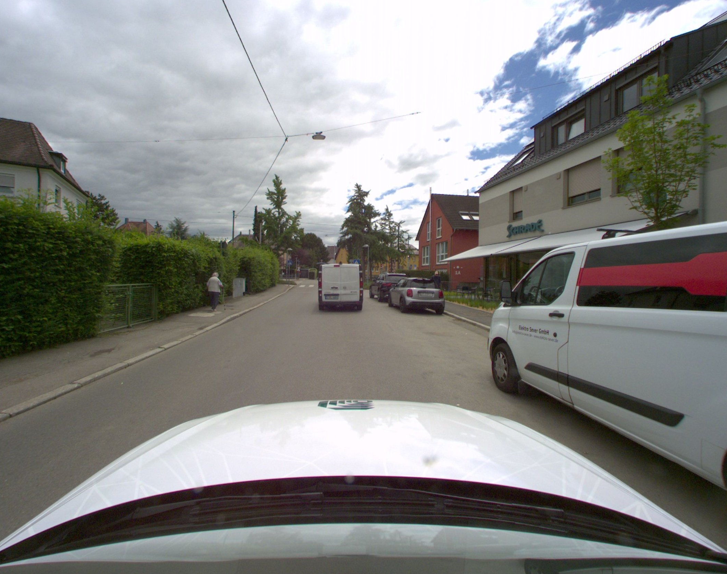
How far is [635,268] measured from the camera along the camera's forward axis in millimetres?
2856

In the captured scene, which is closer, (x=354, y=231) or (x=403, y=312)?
(x=403, y=312)

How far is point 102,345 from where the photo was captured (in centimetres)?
671

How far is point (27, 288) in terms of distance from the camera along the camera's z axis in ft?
17.8

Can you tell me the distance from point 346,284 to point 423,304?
10.3ft

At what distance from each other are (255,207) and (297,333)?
71010 mm

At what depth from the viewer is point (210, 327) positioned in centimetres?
951

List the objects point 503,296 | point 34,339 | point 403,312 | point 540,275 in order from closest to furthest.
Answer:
point 540,275 < point 503,296 < point 34,339 < point 403,312

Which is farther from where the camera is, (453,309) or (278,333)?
(453,309)

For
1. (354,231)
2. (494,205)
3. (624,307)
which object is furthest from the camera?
(354,231)

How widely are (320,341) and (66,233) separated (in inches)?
214

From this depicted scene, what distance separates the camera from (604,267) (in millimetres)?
3166

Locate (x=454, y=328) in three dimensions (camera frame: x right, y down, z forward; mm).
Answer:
(2596, 1181, 9999)

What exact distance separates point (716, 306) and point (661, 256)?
0.60 m

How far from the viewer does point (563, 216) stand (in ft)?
51.3

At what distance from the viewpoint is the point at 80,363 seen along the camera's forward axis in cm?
545

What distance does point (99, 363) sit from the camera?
5452mm

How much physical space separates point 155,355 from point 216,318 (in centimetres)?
473

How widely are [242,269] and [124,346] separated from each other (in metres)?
15.7

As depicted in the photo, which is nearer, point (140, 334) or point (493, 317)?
point (493, 317)

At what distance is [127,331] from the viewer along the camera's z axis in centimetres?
831

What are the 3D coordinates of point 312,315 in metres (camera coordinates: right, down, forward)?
(-1.93, 1.03, 12.26)

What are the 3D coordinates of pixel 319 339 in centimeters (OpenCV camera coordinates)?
(-104, 118, 768)
